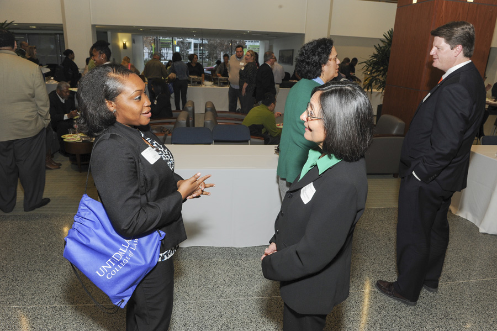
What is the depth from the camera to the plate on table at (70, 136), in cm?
524.2
